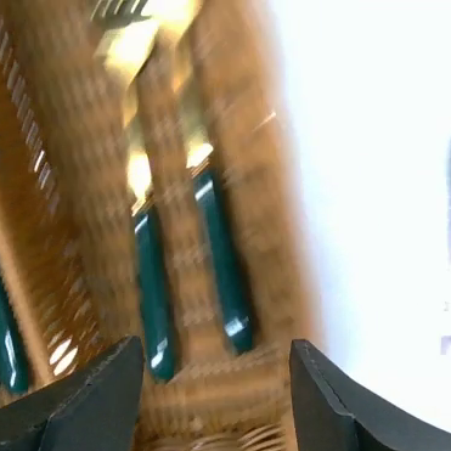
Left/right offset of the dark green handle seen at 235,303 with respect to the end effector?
0.6 cm to the right

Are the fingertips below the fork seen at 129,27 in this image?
Yes

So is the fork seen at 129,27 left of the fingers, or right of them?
Left

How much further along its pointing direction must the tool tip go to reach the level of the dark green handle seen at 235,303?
5.0 cm

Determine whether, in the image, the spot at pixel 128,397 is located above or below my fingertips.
Below

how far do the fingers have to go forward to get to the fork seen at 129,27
12.0 cm

